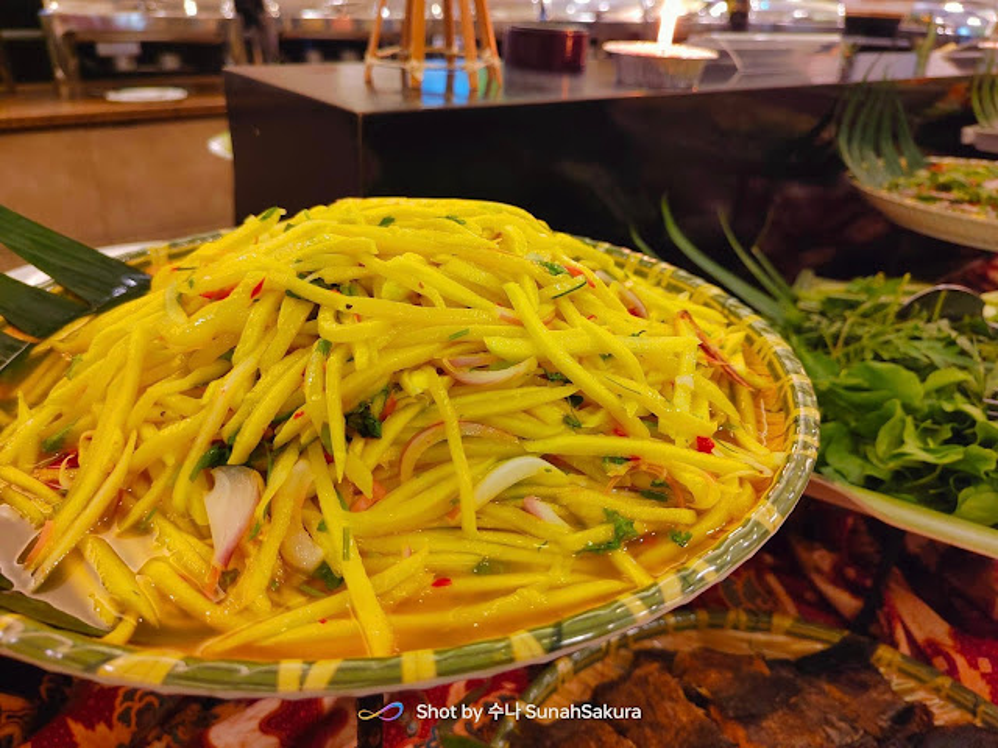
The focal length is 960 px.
The camera sees the white onion slice near 231,508 at a depth of 29.8 centimeters.
The sliced onion near 440,437 has a depth from the camera of 32.1 centimeters.
From the viewpoint of this photo, the green leafy vegetable near 618,533 is 31.5 centimeters away.
Based on the photo, the length of the white onion slice near 231,508 is estimated at 3.3 centimeters.
In the real world, the longest dimension of the green leafy vegetable near 618,533 is about 1.9 centimeters.
